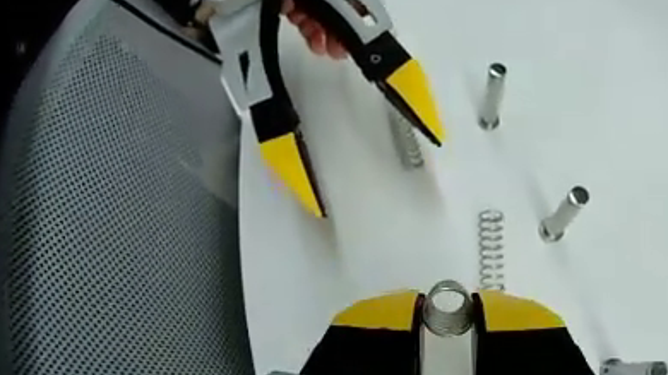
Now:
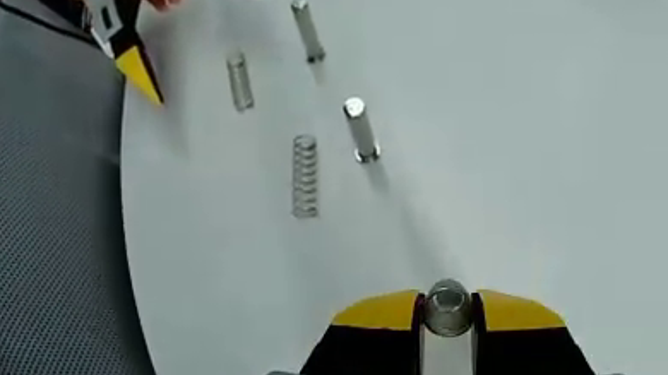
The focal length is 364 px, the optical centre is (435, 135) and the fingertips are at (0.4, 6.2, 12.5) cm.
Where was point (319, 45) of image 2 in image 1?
[495, 111]
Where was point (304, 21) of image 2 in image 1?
[494, 87]
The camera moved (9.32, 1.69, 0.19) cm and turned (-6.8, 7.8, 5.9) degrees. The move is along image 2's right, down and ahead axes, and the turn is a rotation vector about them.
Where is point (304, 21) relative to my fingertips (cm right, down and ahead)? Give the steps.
Match in image 1: (494, 87)
Lens distortion: too large to triangulate
Depth ≈ 23.3 cm
Right of the camera ≈ -9.2 cm
Down from the camera ≈ -8.0 cm
From the fingertips = (right, down, depth) - fingertips = (-9.2, -8.0, 23.3) - (0.4, 6.2, 12.5) = (-9.6, -14.2, 10.8) cm
Between the fingers? no
